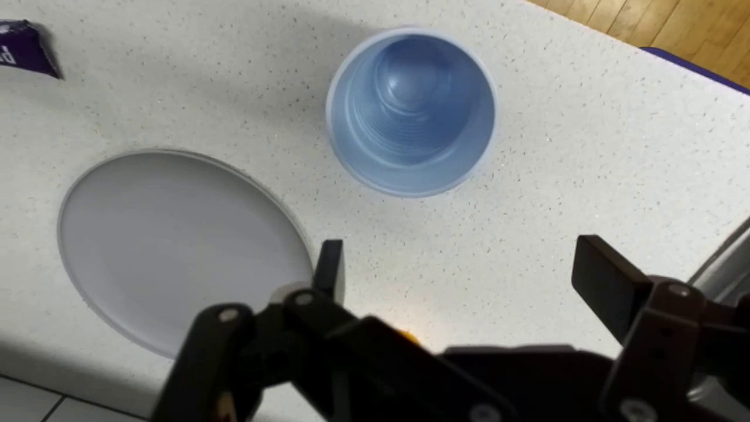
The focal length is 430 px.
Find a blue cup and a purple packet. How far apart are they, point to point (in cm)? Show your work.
Blue cup: pixel (411, 112), depth ≈ 34.1 cm
Purple packet: pixel (26, 50), depth ≈ 34.7 cm
Difference across the image ≈ 31.4 cm
Depth difference = 34.7 - 34.1 = 0.6 cm
Total distance = √(difference across the image² + depth difference²) = √(31.4² + 0.6²) = 31.4 cm
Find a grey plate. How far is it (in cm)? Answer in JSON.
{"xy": [176, 246], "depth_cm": 44.0}
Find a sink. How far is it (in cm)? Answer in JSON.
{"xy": [726, 261], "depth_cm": 39.8}
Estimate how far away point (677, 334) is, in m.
0.093
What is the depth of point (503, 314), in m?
0.447
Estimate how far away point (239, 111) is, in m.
0.374
